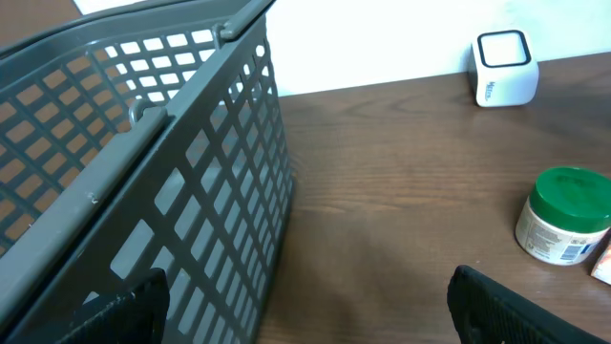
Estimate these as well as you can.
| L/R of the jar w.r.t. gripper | Right. |
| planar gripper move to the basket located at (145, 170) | Left 3 inches; up 1 inch. |
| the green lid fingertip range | 12 inches. |
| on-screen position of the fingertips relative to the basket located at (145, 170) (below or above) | Below. |
